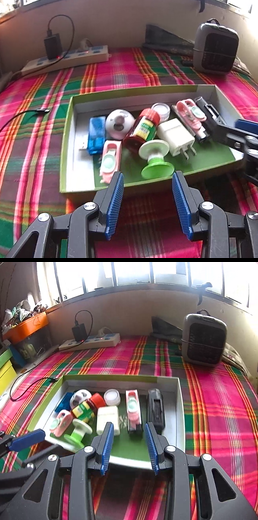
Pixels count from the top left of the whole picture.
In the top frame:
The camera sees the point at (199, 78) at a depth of 13in.
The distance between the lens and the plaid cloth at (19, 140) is 8in.
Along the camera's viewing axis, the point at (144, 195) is 6in out.
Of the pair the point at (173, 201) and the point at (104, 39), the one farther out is the point at (104, 39).
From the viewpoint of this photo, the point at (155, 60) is 16in away.
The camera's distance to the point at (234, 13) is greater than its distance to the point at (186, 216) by 12in.
